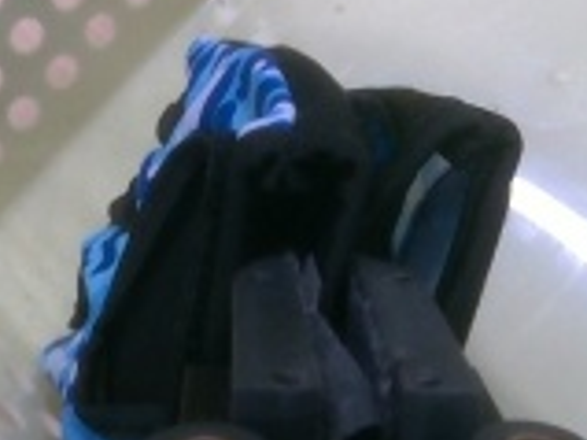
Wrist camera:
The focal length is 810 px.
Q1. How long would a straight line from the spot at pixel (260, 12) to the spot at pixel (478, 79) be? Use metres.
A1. 0.06 metres or so.

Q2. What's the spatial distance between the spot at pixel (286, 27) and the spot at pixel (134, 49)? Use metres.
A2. About 0.04 metres apart.

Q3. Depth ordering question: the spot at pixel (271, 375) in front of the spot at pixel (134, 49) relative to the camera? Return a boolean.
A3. True

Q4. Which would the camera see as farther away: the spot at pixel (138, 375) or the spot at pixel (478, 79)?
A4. It would be the spot at pixel (478, 79).

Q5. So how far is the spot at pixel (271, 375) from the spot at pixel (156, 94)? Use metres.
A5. They're about 0.16 metres apart.

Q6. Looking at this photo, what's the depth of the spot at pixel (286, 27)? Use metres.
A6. Looks like 0.22 metres.

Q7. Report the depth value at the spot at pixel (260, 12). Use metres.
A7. Close to 0.22 metres.

